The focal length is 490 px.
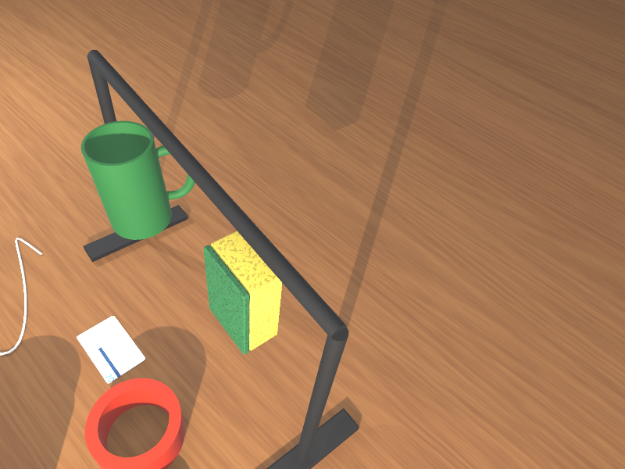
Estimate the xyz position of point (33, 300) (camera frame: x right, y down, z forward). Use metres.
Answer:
(-0.390, 0.092, 0.681)

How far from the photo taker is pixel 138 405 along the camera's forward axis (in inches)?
23.71

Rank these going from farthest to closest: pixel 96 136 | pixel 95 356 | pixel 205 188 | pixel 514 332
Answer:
pixel 514 332 > pixel 95 356 > pixel 96 136 > pixel 205 188

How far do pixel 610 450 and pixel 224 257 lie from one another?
57.7 cm

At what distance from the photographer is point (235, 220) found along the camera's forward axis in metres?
0.402

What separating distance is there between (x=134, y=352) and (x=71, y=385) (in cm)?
8.2

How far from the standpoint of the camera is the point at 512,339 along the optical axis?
72.4cm

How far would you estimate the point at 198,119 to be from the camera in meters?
0.984

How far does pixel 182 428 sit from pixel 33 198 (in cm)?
48.0

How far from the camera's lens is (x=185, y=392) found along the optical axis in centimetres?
62.0

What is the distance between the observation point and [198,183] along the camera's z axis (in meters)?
0.430

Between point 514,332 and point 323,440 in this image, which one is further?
point 514,332

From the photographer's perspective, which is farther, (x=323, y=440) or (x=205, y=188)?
(x=323, y=440)

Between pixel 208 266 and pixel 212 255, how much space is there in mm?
20

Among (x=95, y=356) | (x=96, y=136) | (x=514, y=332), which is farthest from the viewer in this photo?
(x=514, y=332)

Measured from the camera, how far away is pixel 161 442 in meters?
0.533

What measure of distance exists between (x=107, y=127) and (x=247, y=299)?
0.877 ft

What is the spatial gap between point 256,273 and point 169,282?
0.380m

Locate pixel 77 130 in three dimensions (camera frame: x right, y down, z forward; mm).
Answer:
(-444, -196, 922)

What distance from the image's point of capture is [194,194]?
2.779 ft

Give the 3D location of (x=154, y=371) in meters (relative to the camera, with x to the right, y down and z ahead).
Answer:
(-0.206, 0.178, 0.633)

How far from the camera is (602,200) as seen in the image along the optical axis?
3.133 ft

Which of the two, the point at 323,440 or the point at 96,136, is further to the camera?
the point at 323,440
